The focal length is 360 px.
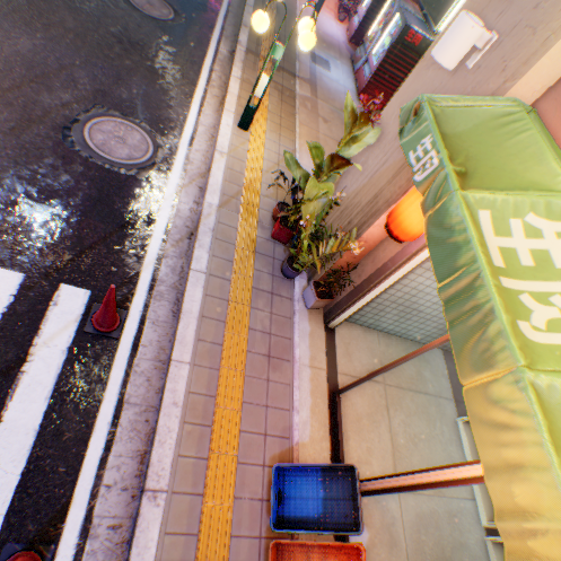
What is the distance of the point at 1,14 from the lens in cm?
634

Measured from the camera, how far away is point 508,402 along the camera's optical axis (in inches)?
68.2

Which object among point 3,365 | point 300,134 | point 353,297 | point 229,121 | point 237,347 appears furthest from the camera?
point 300,134

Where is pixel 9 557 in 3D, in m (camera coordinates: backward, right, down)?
(-2.93, -2.30, 2.36)

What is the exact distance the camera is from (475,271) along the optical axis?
2149 mm

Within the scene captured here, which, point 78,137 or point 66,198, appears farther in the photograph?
point 78,137

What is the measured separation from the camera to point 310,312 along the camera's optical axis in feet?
18.7

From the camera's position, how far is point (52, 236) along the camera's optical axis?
463cm

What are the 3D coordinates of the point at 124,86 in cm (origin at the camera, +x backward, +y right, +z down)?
(-681, -288, -357)

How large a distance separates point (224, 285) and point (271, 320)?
85cm

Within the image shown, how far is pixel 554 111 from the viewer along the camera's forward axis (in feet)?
10.4

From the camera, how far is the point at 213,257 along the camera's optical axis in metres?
5.37

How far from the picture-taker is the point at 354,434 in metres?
4.88

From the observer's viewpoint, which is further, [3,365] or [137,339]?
[137,339]

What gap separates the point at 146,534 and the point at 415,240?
4.15 metres

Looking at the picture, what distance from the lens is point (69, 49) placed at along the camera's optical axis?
666 centimetres

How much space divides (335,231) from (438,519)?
165 inches

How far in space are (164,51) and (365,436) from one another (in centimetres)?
856

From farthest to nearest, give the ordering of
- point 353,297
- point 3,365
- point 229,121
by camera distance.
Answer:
1. point 229,121
2. point 353,297
3. point 3,365

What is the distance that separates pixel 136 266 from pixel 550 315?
456 centimetres

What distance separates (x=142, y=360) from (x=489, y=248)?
149 inches

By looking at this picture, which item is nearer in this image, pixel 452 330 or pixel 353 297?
pixel 452 330

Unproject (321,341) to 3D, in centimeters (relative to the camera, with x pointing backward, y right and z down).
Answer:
(-547, 62, 94)
